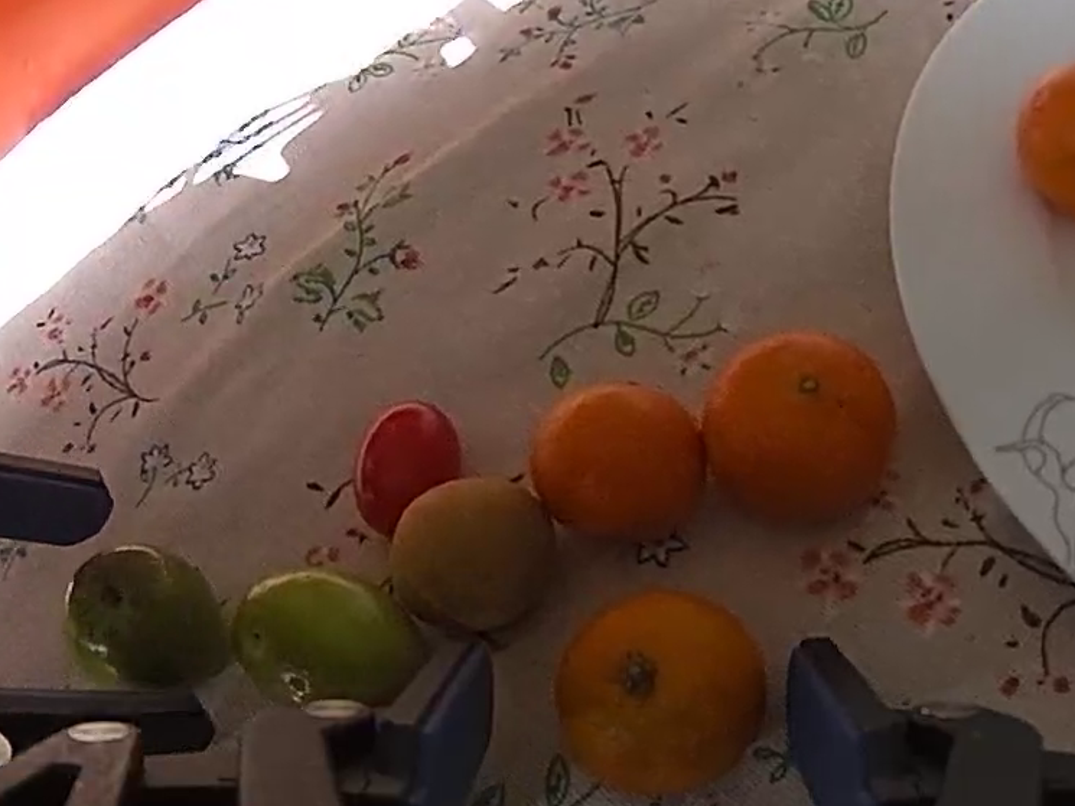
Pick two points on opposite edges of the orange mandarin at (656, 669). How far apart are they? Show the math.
True span ≈ 3.0 cm
Opposite edges: (640, 593), (682, 793)
Span in pixels = √((682 - 640)² + (793 - 593)²) = 204 px
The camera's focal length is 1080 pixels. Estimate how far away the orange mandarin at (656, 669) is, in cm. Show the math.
Distance = focal length × true span / span in pixels = 1080 × 3.0 / 204 = 15.9 cm
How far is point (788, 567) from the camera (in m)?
0.180
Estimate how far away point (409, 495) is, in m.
0.191
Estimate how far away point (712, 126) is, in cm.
24.0
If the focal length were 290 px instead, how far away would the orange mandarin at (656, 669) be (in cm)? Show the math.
Distance = focal length × true span / span in pixels = 290 × 3.0 / 204 = 4.3 cm
